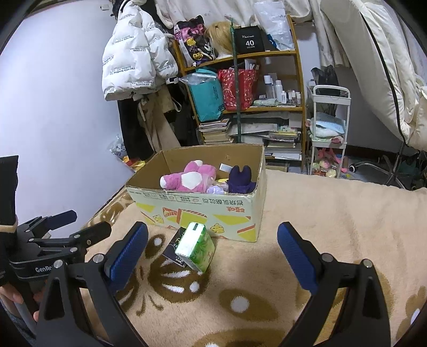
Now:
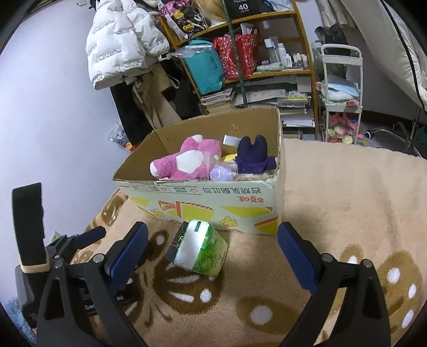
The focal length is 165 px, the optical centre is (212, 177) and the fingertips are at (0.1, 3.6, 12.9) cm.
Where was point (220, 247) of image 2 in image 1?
[209, 247]
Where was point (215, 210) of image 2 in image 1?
[208, 218]
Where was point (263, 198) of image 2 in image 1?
[244, 209]
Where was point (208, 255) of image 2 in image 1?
[201, 248]
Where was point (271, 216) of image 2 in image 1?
[250, 224]
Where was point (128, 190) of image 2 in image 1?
[137, 196]
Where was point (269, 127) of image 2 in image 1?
[255, 160]
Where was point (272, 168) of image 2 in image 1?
[253, 191]
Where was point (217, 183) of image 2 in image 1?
[213, 196]
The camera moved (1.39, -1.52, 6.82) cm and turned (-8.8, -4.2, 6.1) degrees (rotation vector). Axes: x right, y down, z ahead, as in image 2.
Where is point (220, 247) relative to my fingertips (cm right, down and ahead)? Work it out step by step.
In image 1: (209, 247)
Lens distortion: small
With the camera's turn undone = (209, 247) rotated by (8.8, 4.2, -6.1) degrees = (227, 218)
Parallax in y = 218 - 247 = -29 px
Pixels from centre = 218 - 177 = 41 px
Depth = (focal length × move down - pixels from centre × move ahead) / parallax = (165 × (-1.52) - 41 × 6.82) / (-29) = (-250.8 - 279.62) / (-29) = -530.42 / (-29) = 18.3 cm
Right of the camera ≈ 0.9 cm
Down from the camera ≈ 8.4 cm
From the fingertips = (right, down, depth) - fingertips = (0.9, 8.4, 18.3) - (0.1, 3.6, 12.9) = (0.8, 4.8, 5.4) cm
Between the fingers? no
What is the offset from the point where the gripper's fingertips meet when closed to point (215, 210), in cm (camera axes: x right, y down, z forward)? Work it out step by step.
In image 1: (208, 218)
Lens distortion: small
With the camera's turn undone = (208, 218) rotated by (8.8, 4.2, -6.1) degrees = (223, 192)
Parallax in y = 192 - 210 = -18 px
Pixels from centre = 192 - 177 = 15 px
Depth = (focal length × move down - pixels from centre × move ahead) / parallax = (165 × (-1.52) - 15 × 6.82) / (-18) = (-250.8 - 102.3) / (-18) = -353.1 / (-18) = 19.6 cm
Right of the camera = (x - centre x) × depth / focal length = (215 - 212) × 19.6 / 165 = 0.4 cm
Down from the camera = (y - centre y) × depth / focal length = (210 - 177) × 19.6 / 165 = 3.9 cm
From the fingertips = (right, down, depth) - fingertips = (0.4, 3.9, 19.6) - (0.1, 3.6, 12.9) = (0.3, 0.3, 6.7) cm
Between the fingers? no
